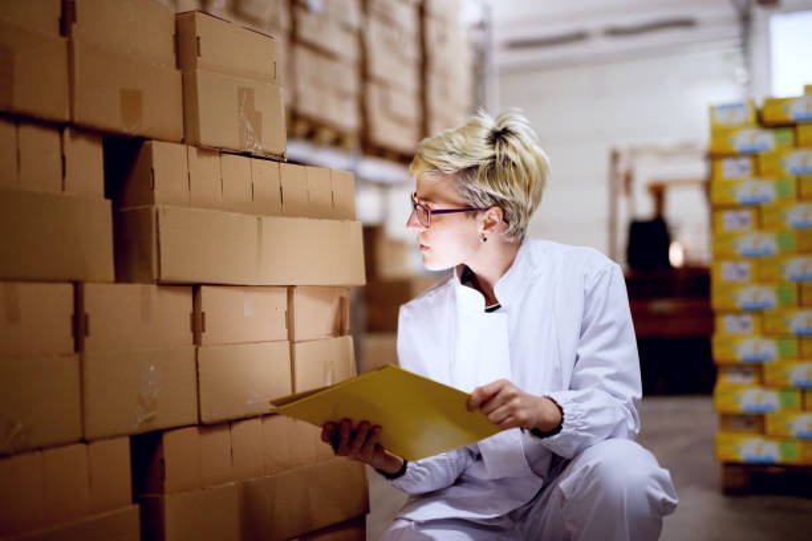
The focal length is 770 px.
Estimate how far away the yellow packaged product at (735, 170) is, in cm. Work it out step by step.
Opposite edges: (710, 170), (755, 165)
Physical size: about 19.8 cm
Size in pixels = sqrt((755 - 710)^2 + (170 - 165)^2) = 45 px
Distance from the camera = focal length * physical size / size in pixels = 770 * 19.8 / 45 = 338.8 cm
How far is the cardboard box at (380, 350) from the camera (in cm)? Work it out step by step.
Opposite edges: (369, 333), (369, 370)
Physical size: about 25.2 cm
Size in pixels = 370 - 333 = 37 px
Distance from the camera = focal length * physical size / size in pixels = 770 * 25.2 / 37 = 524.4 cm
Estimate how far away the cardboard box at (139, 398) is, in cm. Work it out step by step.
Opposite edges: (82, 393), (197, 392)
Physical size: about 23.5 cm
Size in pixels = sqrt((197 - 82)^2 + (393 - 392)^2) = 115 px
Distance from the camera = focal length * physical size / size in pixels = 770 * 23.5 / 115 = 157.3 cm
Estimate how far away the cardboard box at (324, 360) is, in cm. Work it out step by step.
Opposite edges: (292, 366), (355, 358)
Physical size: about 16.3 cm
Size in pixels = sqrt((355 - 292)^2 + (366 - 358)^2) = 64 px
Distance from the camera = focal length * physical size / size in pixels = 770 * 16.3 / 64 = 196.1 cm
